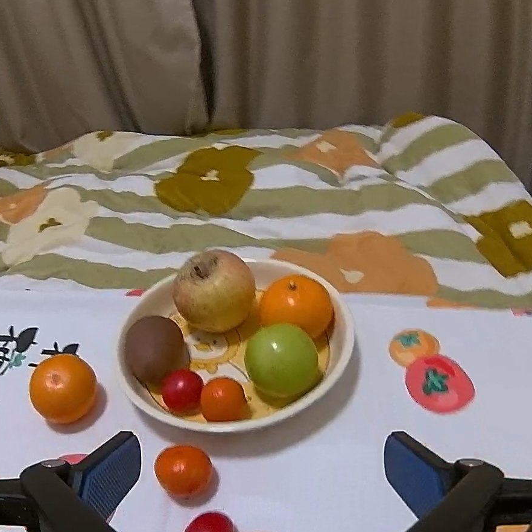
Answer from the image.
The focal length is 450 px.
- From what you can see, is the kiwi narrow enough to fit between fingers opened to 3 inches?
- yes
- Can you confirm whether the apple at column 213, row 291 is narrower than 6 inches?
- yes
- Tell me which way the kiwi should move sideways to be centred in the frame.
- right
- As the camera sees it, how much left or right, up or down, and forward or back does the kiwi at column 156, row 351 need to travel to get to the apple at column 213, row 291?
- right 1.8 inches, up 1.9 inches and forward 0.4 inches
